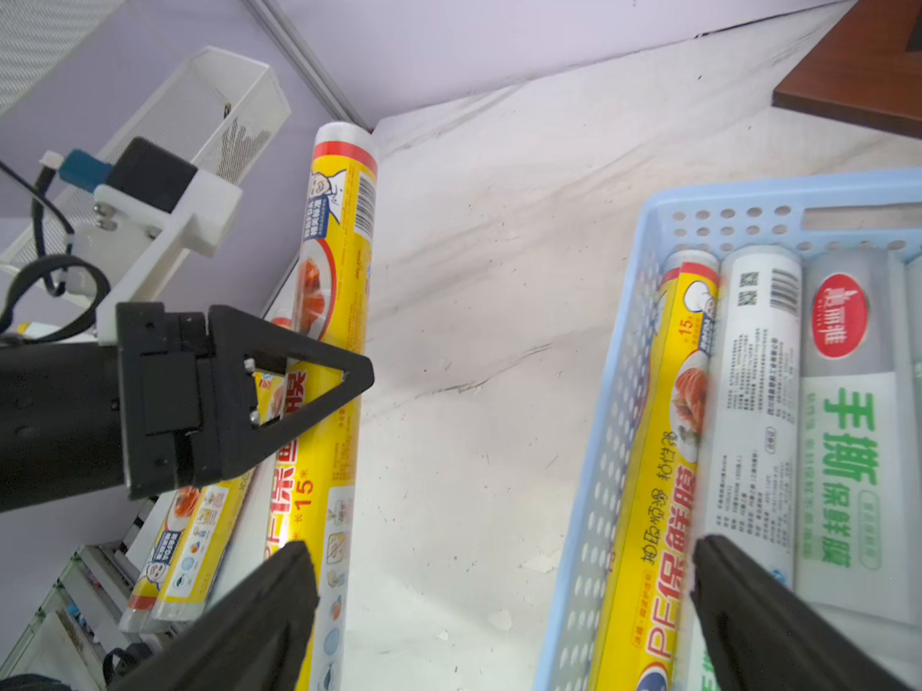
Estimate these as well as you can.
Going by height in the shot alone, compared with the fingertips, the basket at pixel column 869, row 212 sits higher.
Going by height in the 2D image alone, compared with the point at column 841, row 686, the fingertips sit higher.
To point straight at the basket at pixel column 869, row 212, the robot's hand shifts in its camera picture up.
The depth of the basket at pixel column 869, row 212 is 9 in.
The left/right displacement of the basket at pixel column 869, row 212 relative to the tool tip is 9 in right.
